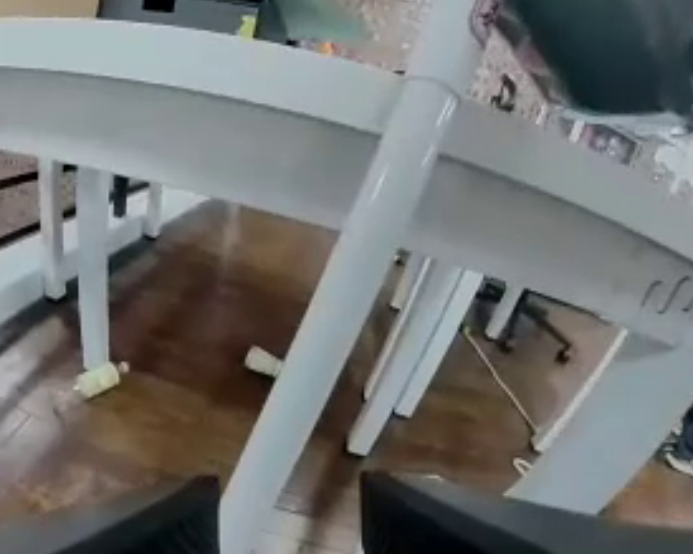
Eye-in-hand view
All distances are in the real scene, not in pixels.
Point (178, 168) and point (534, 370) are 73.5 inches apart.
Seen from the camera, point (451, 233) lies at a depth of 7.3 inches.
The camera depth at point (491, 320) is 74.2 inches.
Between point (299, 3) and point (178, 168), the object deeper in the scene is point (299, 3).
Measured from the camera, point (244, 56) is 5.1 inches away.
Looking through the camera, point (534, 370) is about 66.9 inches away.
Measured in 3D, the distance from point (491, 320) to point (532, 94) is 80.6 inches.
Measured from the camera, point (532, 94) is 111.2 inches away.
